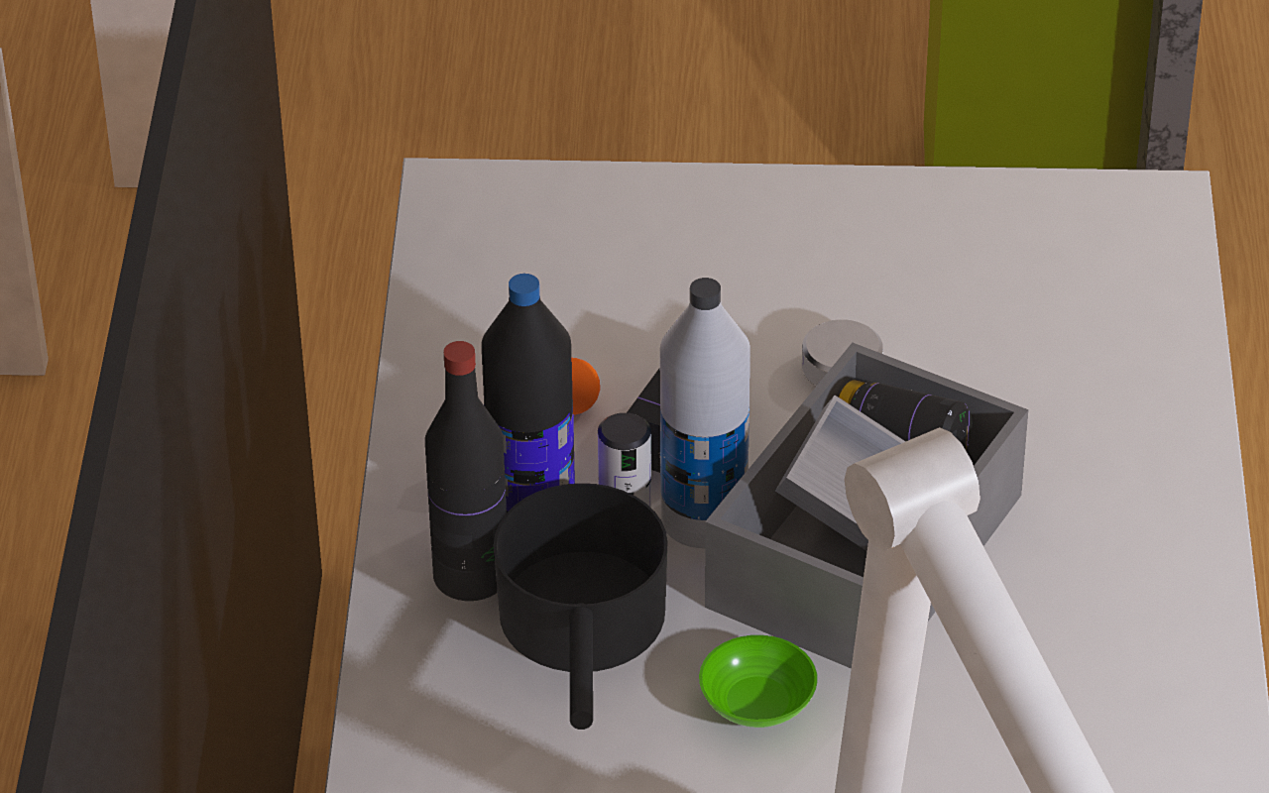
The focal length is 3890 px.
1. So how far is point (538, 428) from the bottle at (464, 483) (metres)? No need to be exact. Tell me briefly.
0.1 m
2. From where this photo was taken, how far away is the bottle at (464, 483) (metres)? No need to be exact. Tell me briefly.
3.8 m.
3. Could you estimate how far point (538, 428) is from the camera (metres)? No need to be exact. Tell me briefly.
Somewhere near 3.8 m.
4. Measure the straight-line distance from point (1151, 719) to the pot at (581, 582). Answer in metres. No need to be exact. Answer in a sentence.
It comes to 0.6 m.
